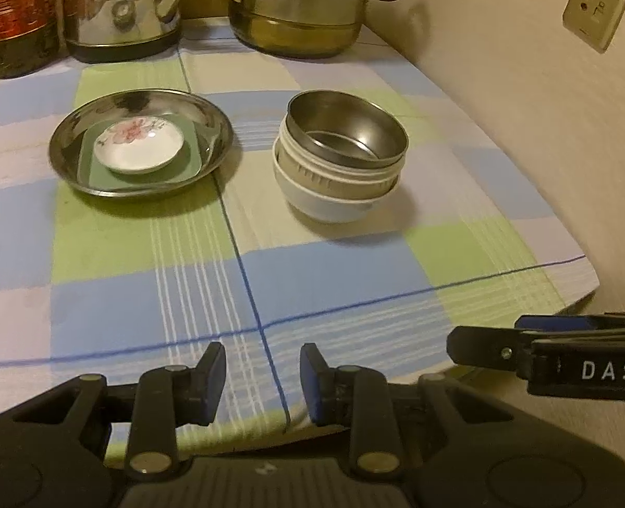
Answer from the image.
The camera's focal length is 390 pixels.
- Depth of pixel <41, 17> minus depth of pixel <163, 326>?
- Around 148 millimeters deeper.
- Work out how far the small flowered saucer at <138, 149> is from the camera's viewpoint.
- About 411 millimeters from the camera.
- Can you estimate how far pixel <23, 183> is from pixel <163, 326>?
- 258 millimeters
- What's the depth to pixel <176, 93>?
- I'd estimate 454 millimeters.
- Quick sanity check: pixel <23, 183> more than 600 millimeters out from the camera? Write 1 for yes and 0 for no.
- 0
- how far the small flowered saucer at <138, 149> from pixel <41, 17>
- I'd say 373 millimeters.
